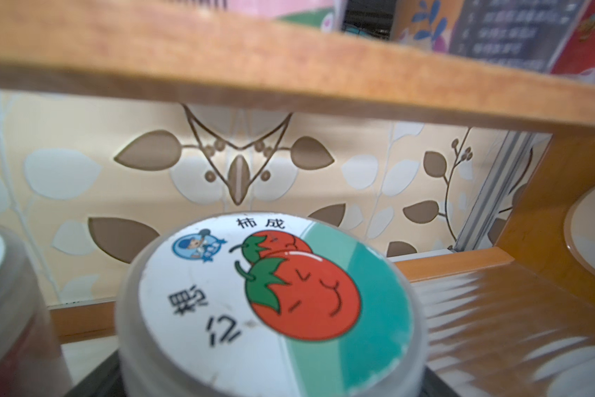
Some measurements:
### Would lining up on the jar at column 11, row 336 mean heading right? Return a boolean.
False

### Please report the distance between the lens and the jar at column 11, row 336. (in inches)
2.5 inches

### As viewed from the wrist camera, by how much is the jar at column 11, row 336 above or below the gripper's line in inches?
1.3 inches up

